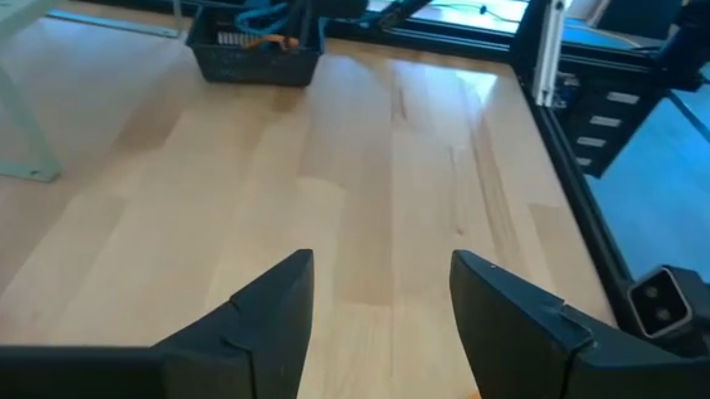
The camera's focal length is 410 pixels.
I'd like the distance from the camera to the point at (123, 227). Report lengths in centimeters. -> The depth is 33.2 cm.
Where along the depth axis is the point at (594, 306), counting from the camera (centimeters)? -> It's roughly 34.7 cm from the lens.
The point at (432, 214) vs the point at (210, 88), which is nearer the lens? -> The closer one is the point at (432, 214).
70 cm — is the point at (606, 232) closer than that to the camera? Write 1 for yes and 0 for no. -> 1
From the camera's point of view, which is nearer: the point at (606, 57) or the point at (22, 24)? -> Should be the point at (22, 24).
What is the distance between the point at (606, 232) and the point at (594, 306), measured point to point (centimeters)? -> Around 9.2 cm, point to point.
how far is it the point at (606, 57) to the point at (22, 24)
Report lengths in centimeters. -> That's roughly 72.9 cm.
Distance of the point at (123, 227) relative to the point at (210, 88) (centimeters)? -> 21.7 cm
